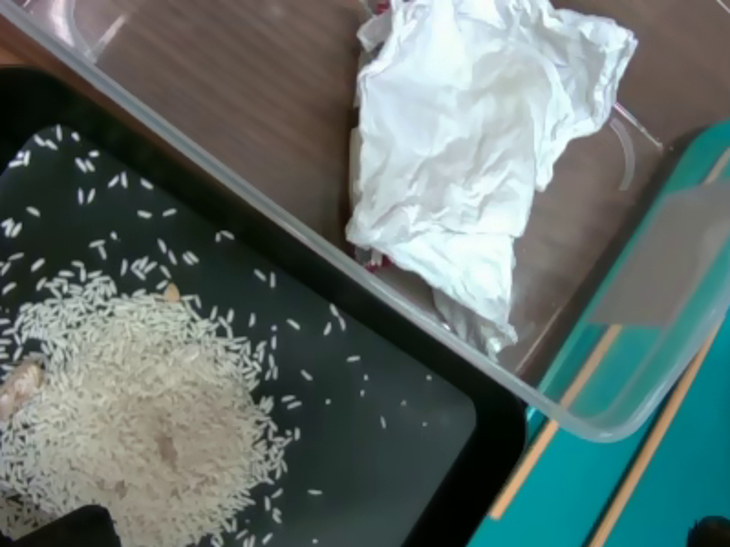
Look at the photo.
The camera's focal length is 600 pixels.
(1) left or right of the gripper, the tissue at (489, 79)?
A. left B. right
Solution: B
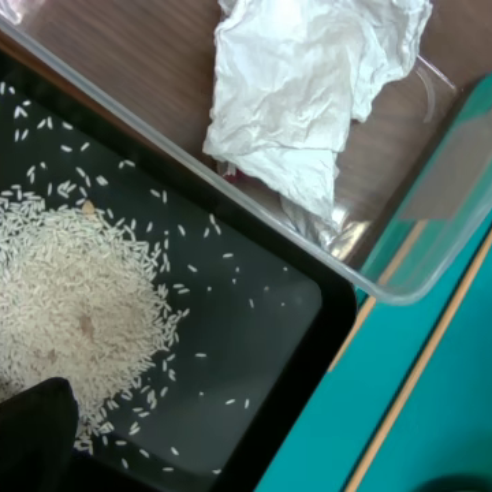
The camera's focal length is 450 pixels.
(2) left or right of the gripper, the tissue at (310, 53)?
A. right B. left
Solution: A
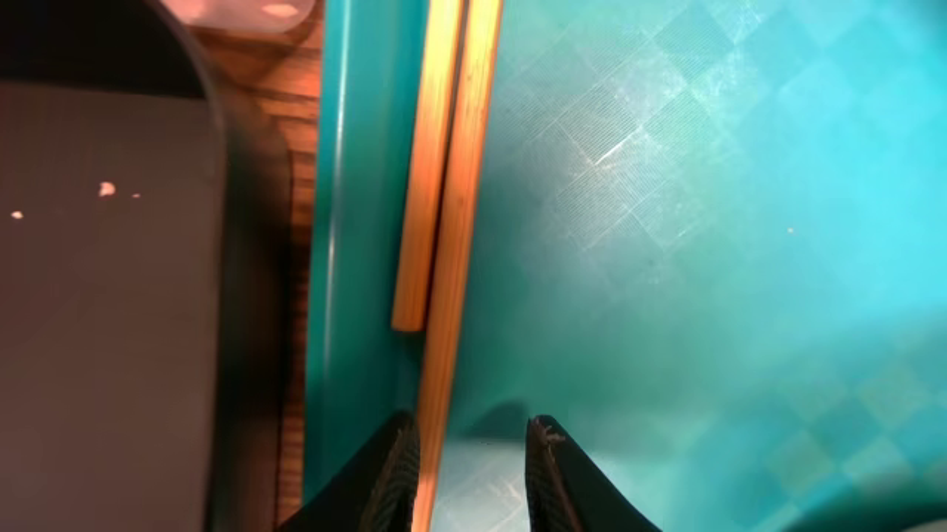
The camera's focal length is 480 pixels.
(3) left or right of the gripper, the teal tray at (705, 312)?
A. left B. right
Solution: B
